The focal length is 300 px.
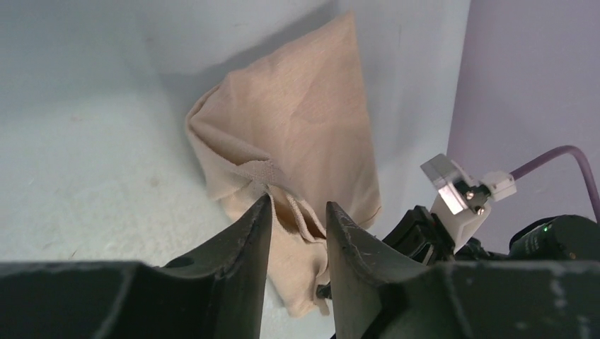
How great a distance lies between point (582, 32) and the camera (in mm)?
459

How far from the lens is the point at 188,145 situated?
19.4 cm

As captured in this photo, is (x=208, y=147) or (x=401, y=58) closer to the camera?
(x=208, y=147)

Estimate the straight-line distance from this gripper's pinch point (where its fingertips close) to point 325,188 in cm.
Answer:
15.8

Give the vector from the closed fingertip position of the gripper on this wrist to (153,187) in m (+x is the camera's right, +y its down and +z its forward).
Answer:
(-0.088, -0.008, 0.035)

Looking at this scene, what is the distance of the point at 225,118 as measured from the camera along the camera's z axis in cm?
19.7

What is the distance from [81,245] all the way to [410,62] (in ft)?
1.292

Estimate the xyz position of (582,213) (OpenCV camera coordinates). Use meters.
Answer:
(0.505, 0.077, 0.541)

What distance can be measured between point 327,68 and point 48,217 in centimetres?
21.1

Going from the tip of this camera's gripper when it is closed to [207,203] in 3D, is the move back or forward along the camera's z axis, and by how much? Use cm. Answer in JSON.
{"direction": "forward", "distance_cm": 6.6}

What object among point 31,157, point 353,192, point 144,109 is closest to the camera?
point 31,157

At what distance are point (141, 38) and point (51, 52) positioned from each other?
0.041 m

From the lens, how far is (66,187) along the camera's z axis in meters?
0.151

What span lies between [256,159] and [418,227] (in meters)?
0.169

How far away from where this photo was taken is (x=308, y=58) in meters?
0.237

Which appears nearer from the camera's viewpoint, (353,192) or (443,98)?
(353,192)

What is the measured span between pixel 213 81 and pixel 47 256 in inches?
5.17

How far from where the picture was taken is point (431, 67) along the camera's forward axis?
0.454 m

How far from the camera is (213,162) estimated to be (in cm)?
18.5

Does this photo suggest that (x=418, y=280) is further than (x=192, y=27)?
No

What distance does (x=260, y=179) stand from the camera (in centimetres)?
16.7

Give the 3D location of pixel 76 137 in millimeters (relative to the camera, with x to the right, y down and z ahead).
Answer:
(-111, -17, 148)

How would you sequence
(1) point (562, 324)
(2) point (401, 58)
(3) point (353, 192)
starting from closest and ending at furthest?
(1) point (562, 324)
(3) point (353, 192)
(2) point (401, 58)

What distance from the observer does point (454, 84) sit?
550 millimetres

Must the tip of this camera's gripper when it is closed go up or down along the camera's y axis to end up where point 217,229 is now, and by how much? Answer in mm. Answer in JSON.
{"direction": "down", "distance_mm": 26}

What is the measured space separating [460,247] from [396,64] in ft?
0.733

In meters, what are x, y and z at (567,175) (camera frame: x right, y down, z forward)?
(0.472, 0.008, 0.534)
